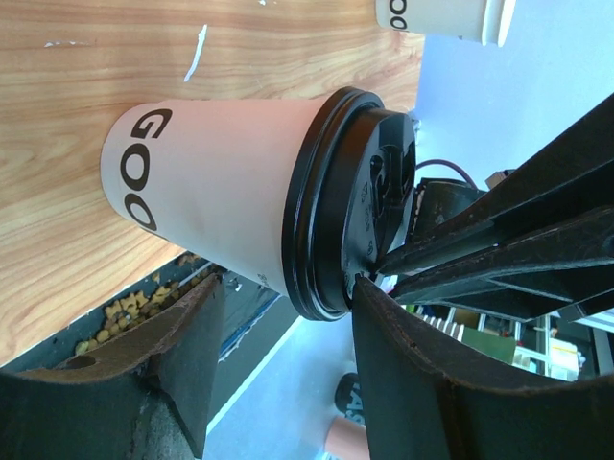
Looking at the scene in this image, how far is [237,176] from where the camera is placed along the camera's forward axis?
14.0 centimetres

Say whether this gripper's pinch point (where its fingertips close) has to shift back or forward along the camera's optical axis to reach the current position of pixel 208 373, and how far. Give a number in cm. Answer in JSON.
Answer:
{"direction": "back", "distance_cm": 3.9}

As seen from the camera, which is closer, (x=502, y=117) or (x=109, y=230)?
(x=109, y=230)

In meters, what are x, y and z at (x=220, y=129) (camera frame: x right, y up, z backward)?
(-0.032, 0.037, -0.152)

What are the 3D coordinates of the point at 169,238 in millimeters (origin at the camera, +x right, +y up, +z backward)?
(-58, -3, -173)

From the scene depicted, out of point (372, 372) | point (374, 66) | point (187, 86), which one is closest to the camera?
point (372, 372)

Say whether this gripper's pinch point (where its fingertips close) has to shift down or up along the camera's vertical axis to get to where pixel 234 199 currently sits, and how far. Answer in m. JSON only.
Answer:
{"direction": "up", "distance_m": 0.029}

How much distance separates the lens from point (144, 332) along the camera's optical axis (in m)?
0.090

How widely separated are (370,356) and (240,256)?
6.2 cm

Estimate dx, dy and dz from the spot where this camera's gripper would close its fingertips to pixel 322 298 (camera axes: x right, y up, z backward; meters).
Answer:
(0.012, -0.004, 0.009)

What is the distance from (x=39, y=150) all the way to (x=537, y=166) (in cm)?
18.9

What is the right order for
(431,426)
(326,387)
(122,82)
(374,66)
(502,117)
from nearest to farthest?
(431,426) → (122,82) → (374,66) → (326,387) → (502,117)

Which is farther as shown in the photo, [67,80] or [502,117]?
[502,117]

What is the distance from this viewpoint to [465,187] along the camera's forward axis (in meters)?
0.463

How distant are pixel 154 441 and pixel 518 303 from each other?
6.77 inches

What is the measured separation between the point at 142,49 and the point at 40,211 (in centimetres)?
8.6

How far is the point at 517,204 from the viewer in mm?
157

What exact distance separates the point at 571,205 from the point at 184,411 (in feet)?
0.510

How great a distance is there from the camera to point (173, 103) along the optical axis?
18.0 cm

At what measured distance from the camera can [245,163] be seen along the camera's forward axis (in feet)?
0.458

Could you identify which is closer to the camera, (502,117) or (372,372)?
(372,372)

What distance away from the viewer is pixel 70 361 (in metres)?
0.073

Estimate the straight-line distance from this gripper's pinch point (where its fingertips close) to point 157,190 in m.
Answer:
0.063

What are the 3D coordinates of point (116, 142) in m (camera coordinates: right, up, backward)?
(-0.082, 0.038, -0.175)

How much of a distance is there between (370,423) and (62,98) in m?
0.160

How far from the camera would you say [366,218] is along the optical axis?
0.148 meters

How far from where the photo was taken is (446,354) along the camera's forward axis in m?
0.081
